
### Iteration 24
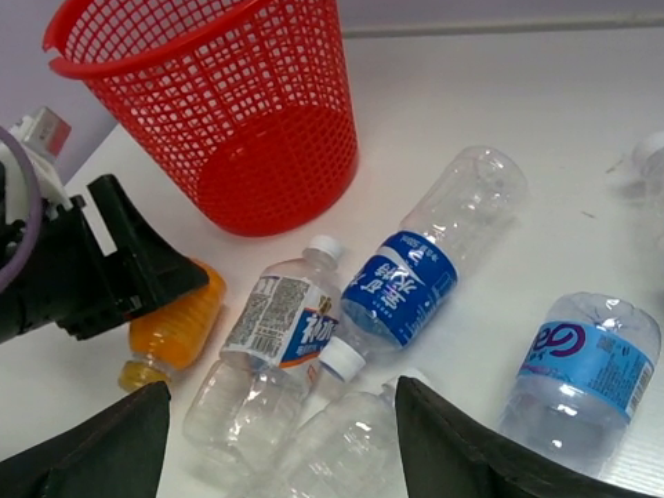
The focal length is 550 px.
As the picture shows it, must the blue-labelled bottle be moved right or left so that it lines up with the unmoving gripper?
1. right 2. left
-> 2
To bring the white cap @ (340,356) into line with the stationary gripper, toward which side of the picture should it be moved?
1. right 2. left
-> 2

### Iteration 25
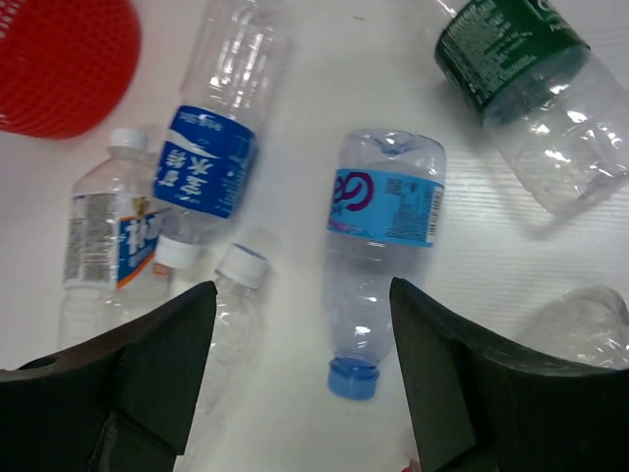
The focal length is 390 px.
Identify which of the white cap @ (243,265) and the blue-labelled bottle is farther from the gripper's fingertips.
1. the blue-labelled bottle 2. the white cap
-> 1
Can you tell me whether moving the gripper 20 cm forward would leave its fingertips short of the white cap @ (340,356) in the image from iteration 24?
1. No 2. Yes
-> 1
